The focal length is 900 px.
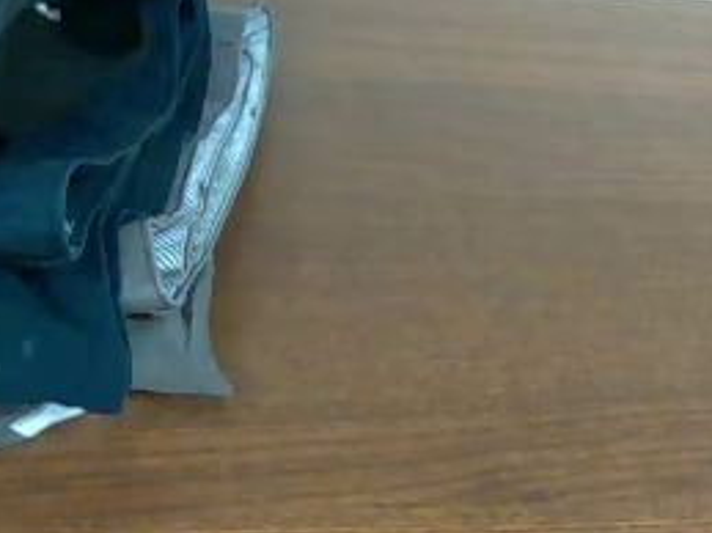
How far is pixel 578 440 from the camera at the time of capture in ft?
0.990

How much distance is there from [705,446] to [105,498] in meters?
0.201

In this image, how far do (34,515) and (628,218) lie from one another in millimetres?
276

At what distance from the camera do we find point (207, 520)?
27.1 cm

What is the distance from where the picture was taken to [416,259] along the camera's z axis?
0.372 metres

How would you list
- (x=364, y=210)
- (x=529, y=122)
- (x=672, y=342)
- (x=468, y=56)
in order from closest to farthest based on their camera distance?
(x=672, y=342) < (x=364, y=210) < (x=529, y=122) < (x=468, y=56)

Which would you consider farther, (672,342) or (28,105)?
(672,342)

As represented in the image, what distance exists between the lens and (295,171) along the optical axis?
1.363ft

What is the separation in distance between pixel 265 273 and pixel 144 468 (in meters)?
0.101

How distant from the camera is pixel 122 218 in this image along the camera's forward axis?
296 mm

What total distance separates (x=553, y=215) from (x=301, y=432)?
170 millimetres

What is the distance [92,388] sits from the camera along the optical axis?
0.837 feet

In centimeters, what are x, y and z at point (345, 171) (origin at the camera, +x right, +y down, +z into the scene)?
(-0.4, -4.3, 41.8)

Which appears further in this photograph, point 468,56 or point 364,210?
point 468,56

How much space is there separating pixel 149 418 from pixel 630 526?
0.160 m

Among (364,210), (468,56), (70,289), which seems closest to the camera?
(70,289)

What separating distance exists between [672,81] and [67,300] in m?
0.387

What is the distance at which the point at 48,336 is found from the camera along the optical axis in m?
0.252

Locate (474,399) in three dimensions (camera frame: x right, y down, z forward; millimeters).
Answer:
(43, 48, 314)

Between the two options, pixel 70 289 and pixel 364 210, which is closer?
pixel 70 289

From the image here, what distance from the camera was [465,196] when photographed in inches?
16.14

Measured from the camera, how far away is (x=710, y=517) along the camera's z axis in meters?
0.280

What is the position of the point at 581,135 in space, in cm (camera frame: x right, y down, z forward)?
(11.8, -6.8, 45.9)
